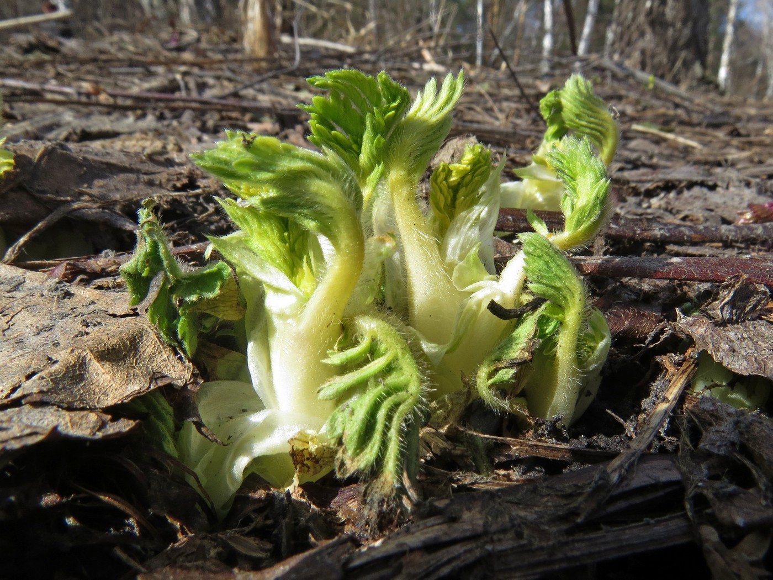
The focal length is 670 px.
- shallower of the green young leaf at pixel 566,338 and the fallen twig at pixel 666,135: The green young leaf.
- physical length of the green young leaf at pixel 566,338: 2 inches.
